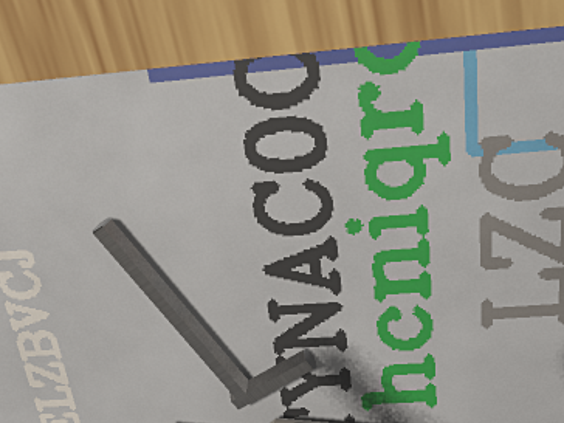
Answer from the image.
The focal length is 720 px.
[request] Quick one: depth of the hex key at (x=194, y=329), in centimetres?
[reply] 24.9
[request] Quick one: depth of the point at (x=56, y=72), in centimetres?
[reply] 22.3
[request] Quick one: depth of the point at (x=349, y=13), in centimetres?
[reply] 21.0
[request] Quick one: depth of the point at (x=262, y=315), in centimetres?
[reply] 25.3
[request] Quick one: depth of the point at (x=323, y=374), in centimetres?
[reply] 26.1
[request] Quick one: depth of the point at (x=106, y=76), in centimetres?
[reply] 22.2
